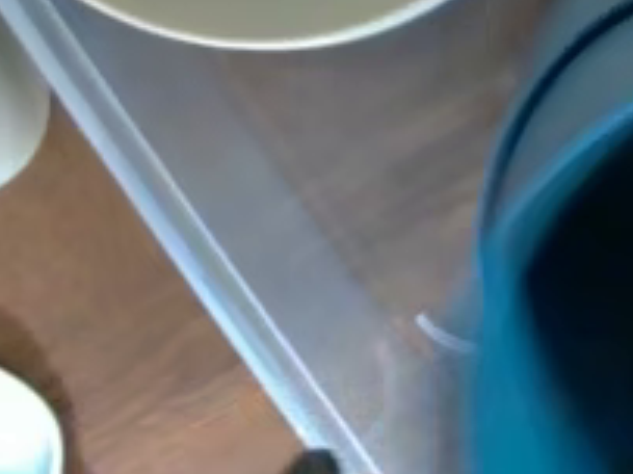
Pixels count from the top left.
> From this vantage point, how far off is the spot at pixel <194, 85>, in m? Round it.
0.35
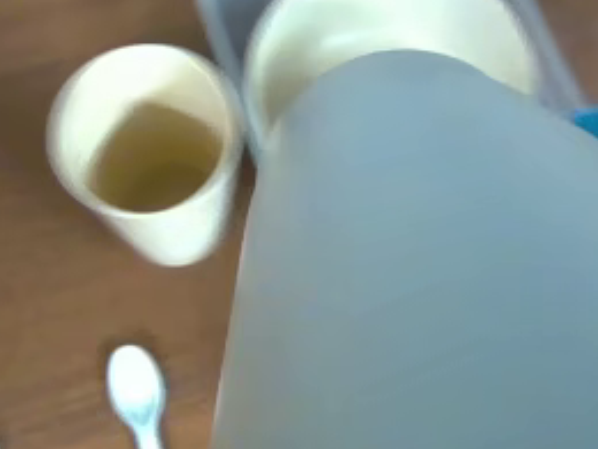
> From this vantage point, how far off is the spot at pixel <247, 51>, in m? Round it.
0.47
